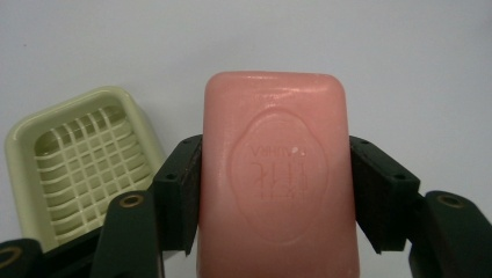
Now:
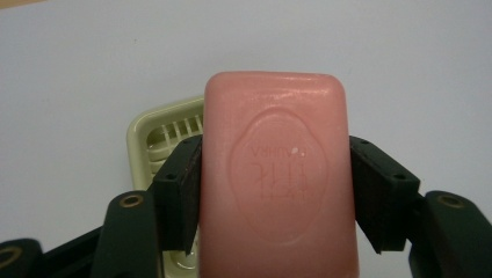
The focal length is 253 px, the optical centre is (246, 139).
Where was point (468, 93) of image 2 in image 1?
[366, 58]
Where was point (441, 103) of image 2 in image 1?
[343, 71]
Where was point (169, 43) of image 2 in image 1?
[66, 44]
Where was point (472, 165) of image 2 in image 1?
[372, 125]
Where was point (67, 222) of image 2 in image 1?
out of view
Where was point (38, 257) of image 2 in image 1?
on the gripper
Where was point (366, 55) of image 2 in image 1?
[270, 33]
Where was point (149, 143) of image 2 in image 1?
[37, 149]
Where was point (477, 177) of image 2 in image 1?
[376, 136]
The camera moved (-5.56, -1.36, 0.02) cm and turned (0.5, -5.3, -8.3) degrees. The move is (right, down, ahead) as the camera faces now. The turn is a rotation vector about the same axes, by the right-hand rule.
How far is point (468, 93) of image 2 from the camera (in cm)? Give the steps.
Same point in image 1: (366, 58)
Lens distortion: small
Corrected for the turn = (366, 58) rotated by (-0.5, 5.3, 8.3) degrees = (407, 77)
Parallax in x = 407 - 468 = -61 px
Pixels from centre = 407 - 246 = 161 px
Depth = (focal length × move right - pixels from centre × move ahead) / parallax = (253 × (-5.56) - 161 × 0.02) / (-61) = (-1406.68 - 3.22) / (-61) = -1409.9 / (-61) = 23.1 cm
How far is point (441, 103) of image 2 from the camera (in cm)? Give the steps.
Same point in image 1: (343, 71)
Lens distortion: small
Corrected for the turn = (343, 71) rotated by (-0.5, 5.3, 8.3) degrees = (380, 88)
Parallax in x = 380 - 441 = -61 px
Pixels from centre = 380 - 246 = 134 px
Depth = (focal length × move right - pixels from centre × move ahead) / parallax = (253 × (-5.56) - 134 × 0.02) / (-61) = (-1406.68 - 2.68) / (-61) = -1409.36 / (-61) = 23.1 cm
